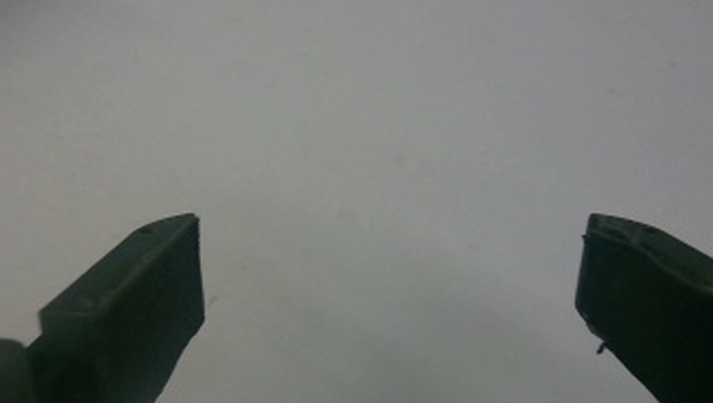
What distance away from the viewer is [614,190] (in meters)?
0.224

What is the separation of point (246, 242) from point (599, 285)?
5.85 inches

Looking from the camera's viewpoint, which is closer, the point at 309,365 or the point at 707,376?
the point at 707,376

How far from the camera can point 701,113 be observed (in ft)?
0.841

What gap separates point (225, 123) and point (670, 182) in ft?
0.735

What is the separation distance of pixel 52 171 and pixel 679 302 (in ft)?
0.824

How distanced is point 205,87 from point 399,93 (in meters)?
0.108

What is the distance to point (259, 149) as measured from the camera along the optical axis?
23.5cm

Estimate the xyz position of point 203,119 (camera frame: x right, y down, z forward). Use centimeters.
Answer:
(-8.1, -4.3, 24.7)

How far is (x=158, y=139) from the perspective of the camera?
23.8 cm

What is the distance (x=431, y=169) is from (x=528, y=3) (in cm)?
16.4

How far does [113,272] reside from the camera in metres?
0.071

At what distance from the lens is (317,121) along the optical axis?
0.810 feet

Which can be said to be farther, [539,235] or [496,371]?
[539,235]

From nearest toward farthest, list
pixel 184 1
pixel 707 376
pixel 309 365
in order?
pixel 707 376 → pixel 309 365 → pixel 184 1

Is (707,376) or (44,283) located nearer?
(707,376)

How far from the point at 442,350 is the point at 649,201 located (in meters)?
0.126

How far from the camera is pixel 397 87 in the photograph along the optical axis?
0.264 metres

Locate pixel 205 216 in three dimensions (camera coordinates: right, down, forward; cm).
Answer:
(-6.9, 0.7, 21.1)

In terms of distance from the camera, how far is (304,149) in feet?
0.772

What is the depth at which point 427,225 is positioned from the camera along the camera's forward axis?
0.691 feet

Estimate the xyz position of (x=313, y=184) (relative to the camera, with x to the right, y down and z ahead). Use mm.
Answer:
(-21, -8, 223)

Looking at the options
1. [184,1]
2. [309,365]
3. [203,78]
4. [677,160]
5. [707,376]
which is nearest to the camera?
[707,376]
